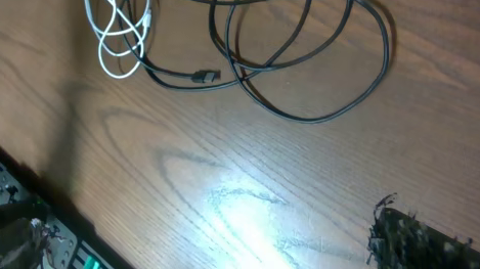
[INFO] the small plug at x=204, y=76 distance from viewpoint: 0.41 m
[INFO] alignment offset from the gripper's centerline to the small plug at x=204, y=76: right: 0.01 m; down: 0.05 m
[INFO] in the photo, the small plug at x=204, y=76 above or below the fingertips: above
